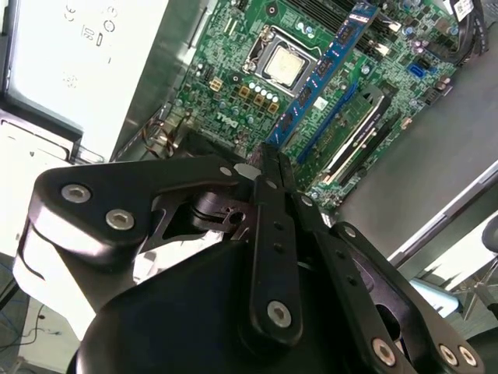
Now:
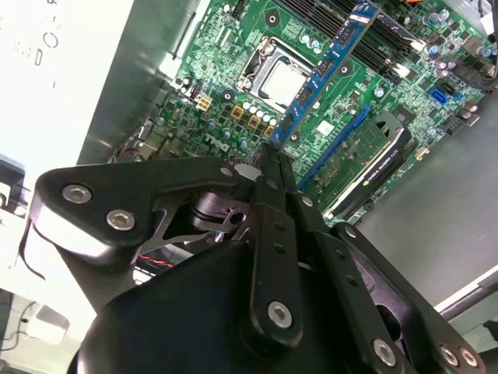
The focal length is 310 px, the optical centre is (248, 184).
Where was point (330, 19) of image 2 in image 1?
[320, 8]
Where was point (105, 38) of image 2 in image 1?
[149, 22]
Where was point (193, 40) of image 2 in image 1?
[205, 30]
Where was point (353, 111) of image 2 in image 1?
[344, 87]
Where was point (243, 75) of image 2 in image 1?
[249, 59]
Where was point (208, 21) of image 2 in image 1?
[218, 14]
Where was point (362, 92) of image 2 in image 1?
[351, 70]
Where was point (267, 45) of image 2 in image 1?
[268, 32]
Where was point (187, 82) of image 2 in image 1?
[201, 66]
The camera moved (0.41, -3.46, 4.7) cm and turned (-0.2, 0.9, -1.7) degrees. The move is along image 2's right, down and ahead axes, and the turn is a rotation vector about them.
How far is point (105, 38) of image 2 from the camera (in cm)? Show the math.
In image 1: (149, 22)
Lens distortion: small
Corrected for the turn = (149, 22) rotated by (0.2, -0.9, 1.7) degrees = (148, 17)
Disparity in x = 148 - 105 = 43 px
Pixels from centre = 148 - 248 = -100 px
Depth = (focal length * move right - pixels from centre * move ahead) / disparity = (310 * 0.41 - (-100) * 4.7) / 43 = (127.1 - (-470)) / 43 = 597.1 / 43 = 13.9 cm
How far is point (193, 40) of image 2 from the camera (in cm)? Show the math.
In image 1: (205, 30)
Lens distortion: small
Corrected for the turn = (205, 30) rotated by (0.2, -0.9, 1.7) degrees = (205, 27)
Disparity in y = 27 - 40 = -13 px
Pixels from centre = 27 - 184 = -157 px
Depth = (focal length * move down - pixels from centre * move ahead) / disparity = (310 * (-3.46) - (-157) * 4.7) / (-13) = (-1072.6 - (-737.9)) / (-13) = -334.7 / (-13) = 25.7 cm
